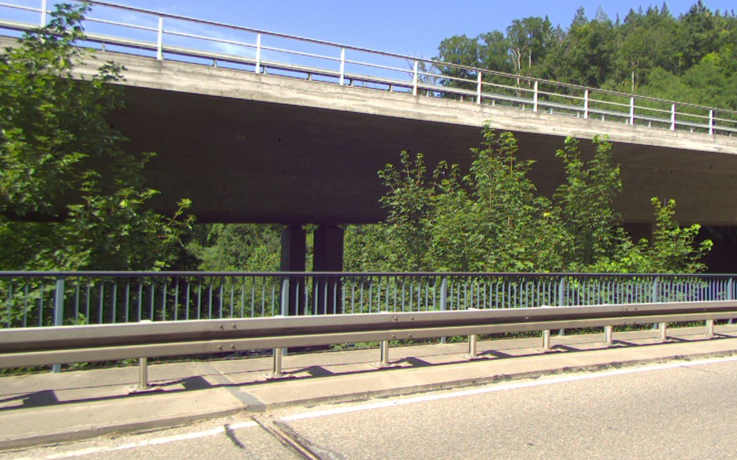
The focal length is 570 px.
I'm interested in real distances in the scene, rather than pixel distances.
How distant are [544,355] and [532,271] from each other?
3184mm

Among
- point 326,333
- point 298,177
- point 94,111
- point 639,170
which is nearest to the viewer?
point 326,333

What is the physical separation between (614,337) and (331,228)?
119 ft

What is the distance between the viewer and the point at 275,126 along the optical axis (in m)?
18.4

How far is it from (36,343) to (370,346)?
3904 millimetres

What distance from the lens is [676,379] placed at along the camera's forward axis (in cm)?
635

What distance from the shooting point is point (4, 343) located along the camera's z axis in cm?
440

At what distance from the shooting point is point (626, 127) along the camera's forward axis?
2087 cm

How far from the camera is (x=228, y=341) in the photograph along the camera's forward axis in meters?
5.30

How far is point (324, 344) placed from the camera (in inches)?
291

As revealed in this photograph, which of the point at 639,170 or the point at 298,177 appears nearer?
the point at 298,177

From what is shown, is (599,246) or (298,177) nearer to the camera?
(599,246)

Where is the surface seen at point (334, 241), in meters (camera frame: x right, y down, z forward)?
(-2.67, 0.83, 44.51)

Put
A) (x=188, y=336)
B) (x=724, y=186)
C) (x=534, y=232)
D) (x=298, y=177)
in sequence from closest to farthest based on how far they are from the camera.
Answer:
(x=188, y=336) → (x=534, y=232) → (x=298, y=177) → (x=724, y=186)

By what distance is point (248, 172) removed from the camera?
61.8 ft

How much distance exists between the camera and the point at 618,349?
7957 mm

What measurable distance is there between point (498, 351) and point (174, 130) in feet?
42.9

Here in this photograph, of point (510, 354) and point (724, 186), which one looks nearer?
point (510, 354)

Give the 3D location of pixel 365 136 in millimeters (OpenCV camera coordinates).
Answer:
(-114, -3148, 20110)

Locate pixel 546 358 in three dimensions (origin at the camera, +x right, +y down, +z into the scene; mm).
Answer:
(2175, 1516, 6946)

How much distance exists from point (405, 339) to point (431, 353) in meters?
0.99

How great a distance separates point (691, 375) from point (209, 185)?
49.3 feet

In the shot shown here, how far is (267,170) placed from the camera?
19073 mm
